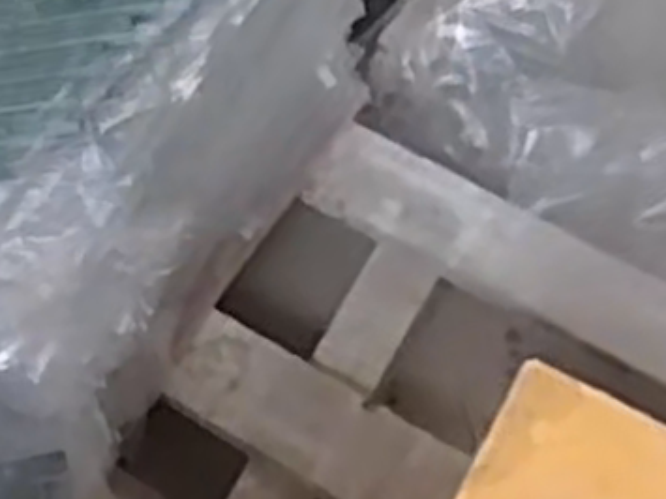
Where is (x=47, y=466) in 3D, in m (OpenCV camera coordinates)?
(-0.145, 0.111, 0.697)

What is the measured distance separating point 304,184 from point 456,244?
0.334ft

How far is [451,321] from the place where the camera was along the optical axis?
975mm

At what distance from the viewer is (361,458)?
830 millimetres

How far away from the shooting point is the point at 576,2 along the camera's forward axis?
0.94 metres

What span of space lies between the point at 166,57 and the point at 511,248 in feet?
1.22

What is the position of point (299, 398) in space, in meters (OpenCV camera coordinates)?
(-0.022, 0.088, 0.840)

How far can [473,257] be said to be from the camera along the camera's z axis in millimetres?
894

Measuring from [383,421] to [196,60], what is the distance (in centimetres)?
32.1

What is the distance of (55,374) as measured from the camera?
676 mm

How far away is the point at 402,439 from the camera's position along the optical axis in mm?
836

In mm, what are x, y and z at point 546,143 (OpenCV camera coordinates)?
(138, -71, 949)

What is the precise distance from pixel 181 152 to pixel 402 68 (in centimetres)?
37.7

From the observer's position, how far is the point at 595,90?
954 millimetres

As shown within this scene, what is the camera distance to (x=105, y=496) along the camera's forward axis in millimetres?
720

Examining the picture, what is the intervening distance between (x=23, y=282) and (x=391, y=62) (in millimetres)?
465

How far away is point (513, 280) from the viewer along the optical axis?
891 millimetres
